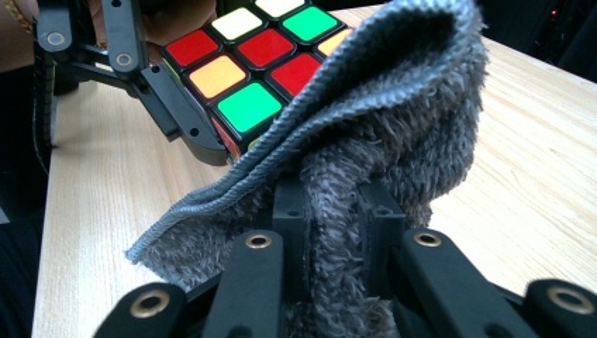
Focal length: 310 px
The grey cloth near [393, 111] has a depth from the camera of 8.6 centimetres.
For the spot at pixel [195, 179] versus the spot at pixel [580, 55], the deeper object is the spot at pixel [580, 55].
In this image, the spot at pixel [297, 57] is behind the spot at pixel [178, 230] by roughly 2.0 centimetres.
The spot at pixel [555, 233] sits 22.1 centimetres from the camera.
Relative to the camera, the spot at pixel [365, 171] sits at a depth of 9.0 centimetres.
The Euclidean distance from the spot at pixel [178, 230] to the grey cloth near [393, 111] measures 7.8 centimetres.
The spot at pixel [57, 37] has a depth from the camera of 10.3 centimetres.
